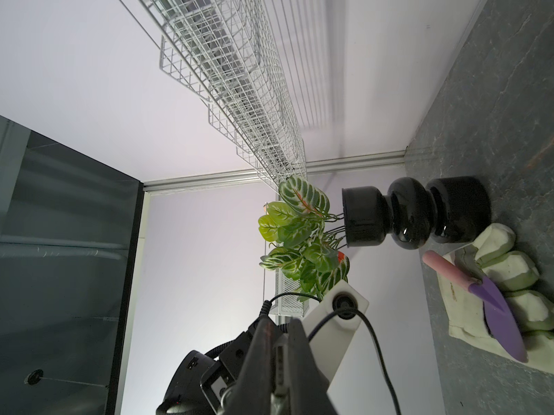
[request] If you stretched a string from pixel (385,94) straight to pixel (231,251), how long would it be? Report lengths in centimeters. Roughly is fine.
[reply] It's about 61 cm.
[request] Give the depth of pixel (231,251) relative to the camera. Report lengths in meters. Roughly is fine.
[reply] Looks like 0.80 m.
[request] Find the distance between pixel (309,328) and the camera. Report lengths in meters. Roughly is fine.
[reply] Its depth is about 0.19 m.
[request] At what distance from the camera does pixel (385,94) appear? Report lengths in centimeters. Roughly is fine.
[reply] I'd estimate 47 cm.
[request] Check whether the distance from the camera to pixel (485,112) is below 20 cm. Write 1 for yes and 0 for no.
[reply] 0
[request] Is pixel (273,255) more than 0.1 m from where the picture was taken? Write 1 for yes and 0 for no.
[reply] 1
